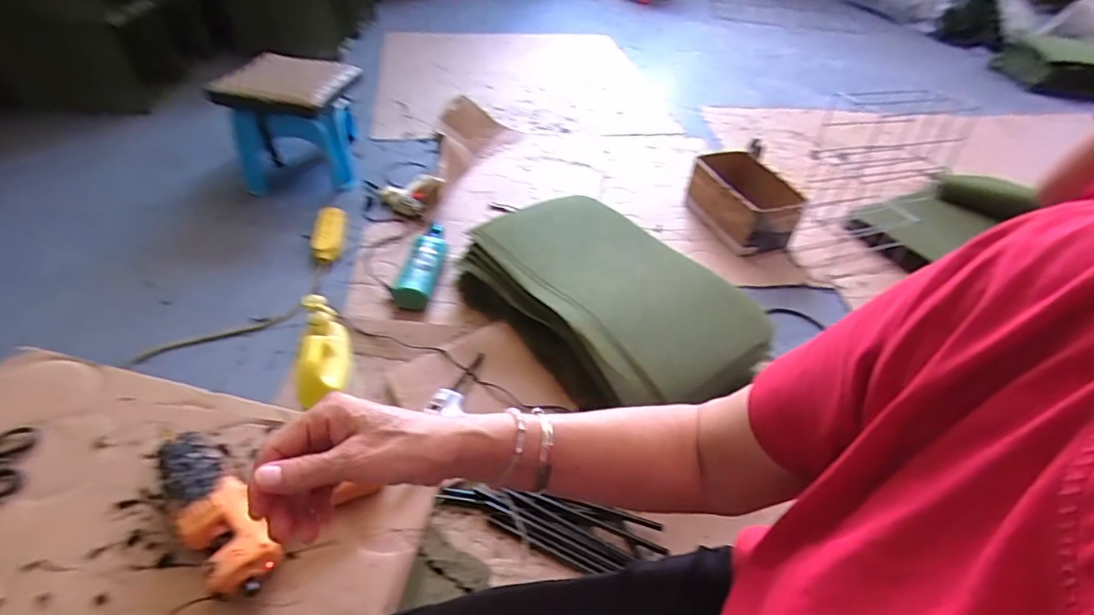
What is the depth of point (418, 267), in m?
1.181
